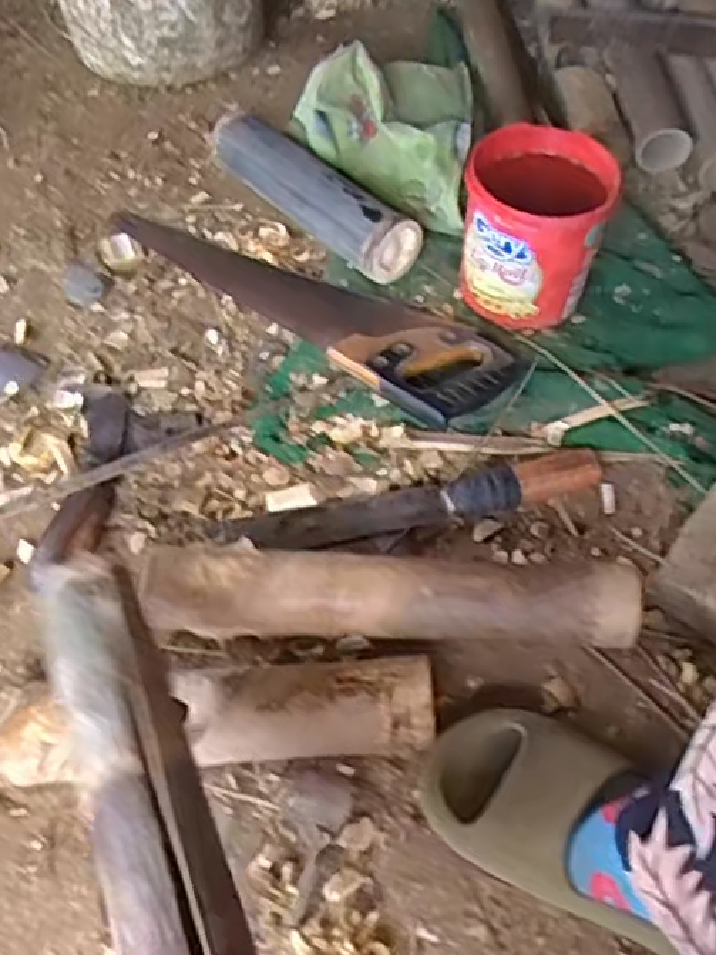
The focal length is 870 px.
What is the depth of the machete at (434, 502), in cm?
76.6
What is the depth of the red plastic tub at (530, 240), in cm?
87.5
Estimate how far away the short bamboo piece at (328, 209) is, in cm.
98.2
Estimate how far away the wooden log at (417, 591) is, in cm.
69.4
